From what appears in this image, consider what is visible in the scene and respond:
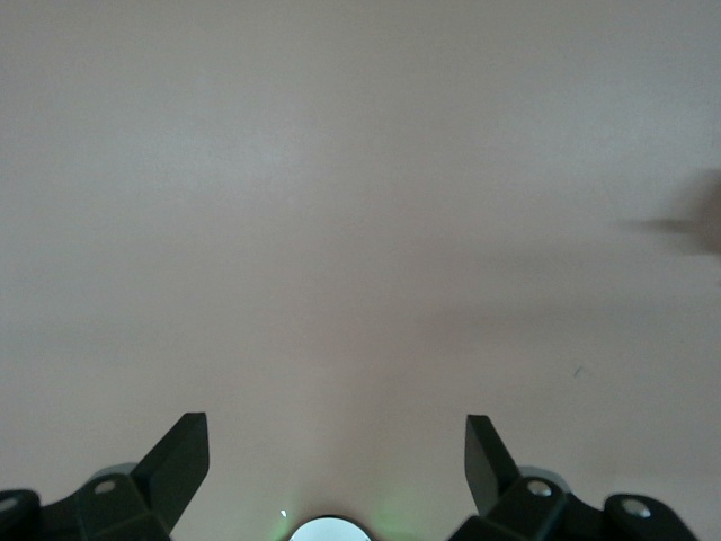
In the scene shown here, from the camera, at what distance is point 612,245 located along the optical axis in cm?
62.1

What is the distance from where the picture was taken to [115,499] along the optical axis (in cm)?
10.2

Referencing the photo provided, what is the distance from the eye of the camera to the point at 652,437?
673mm

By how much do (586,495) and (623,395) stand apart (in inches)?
7.00

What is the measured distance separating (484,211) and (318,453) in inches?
17.96

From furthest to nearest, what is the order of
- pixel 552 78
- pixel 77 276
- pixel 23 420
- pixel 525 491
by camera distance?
1. pixel 23 420
2. pixel 77 276
3. pixel 552 78
4. pixel 525 491

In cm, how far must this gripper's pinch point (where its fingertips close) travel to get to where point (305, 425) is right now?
55.9

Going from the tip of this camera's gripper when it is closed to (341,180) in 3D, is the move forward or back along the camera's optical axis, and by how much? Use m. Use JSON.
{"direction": "forward", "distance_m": 0.453}

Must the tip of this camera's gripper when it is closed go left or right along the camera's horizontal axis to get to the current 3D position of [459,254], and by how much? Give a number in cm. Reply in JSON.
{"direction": "right", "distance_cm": 14.8}

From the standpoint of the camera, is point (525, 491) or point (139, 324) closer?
point (525, 491)

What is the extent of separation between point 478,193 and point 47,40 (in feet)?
2.06

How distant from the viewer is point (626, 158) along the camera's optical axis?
1.962ft

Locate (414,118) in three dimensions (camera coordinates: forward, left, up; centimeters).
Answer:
(59.9, -6.9, 21.5)

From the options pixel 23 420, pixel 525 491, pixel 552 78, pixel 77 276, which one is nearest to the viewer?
pixel 525 491

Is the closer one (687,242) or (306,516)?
(687,242)

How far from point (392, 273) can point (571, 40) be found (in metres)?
0.39

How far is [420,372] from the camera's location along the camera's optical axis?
667mm

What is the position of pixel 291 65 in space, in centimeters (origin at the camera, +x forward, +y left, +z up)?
(59.1, 9.9, 28.5)

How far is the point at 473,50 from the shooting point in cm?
57.9

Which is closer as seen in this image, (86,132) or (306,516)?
(86,132)

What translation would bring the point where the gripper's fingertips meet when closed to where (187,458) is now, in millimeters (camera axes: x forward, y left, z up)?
(-29, 45, 5)

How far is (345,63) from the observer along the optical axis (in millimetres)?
588

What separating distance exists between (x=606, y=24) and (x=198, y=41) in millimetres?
543

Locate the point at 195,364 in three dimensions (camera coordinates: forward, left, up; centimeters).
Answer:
(67.7, 26.2, -13.9)

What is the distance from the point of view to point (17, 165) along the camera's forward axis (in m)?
0.63

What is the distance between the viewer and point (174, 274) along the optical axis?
0.65 metres

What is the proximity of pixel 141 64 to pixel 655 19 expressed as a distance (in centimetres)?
68.8
